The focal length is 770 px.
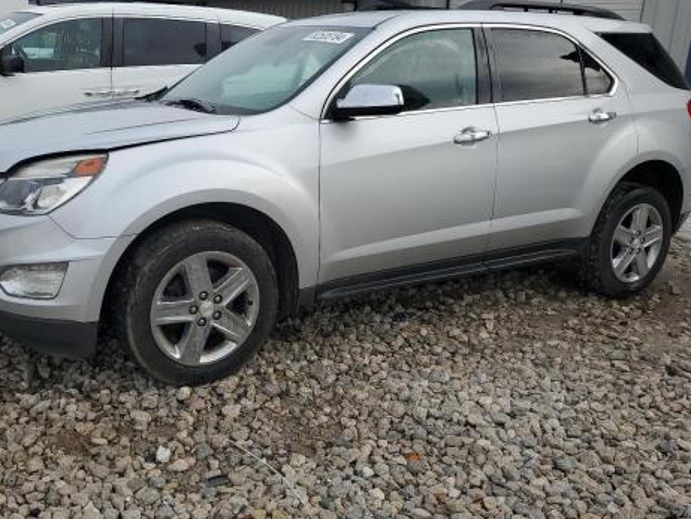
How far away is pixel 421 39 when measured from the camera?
413 cm

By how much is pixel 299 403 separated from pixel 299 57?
1833mm

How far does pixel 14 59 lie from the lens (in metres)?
6.81

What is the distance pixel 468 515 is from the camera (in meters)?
2.86

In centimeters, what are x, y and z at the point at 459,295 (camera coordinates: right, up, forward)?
(73, -23, 504)

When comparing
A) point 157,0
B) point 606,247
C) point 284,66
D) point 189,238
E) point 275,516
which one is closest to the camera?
point 275,516

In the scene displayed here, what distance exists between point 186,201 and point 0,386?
1258mm

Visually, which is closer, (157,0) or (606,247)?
(606,247)

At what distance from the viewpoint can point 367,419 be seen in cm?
348

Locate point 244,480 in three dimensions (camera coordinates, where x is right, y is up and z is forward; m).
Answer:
(-0.39, -0.85, 2.96)

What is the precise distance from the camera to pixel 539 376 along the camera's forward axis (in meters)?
4.04

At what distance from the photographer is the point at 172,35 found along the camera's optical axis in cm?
756

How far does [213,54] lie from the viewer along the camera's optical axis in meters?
7.80

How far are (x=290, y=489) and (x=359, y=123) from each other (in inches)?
70.6

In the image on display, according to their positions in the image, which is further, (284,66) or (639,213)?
(639,213)

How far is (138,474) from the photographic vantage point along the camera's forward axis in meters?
2.96

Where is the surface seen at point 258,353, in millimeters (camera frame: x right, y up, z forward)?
(-451, -484, 3962)

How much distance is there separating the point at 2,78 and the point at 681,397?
610cm

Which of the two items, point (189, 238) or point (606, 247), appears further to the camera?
point (606, 247)

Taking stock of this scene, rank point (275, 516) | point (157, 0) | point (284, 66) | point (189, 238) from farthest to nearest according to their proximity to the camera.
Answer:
point (157, 0) > point (284, 66) > point (189, 238) > point (275, 516)

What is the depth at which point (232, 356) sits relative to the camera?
3599mm

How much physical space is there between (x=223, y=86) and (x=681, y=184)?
3064 millimetres

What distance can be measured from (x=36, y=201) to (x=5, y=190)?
0.59 feet
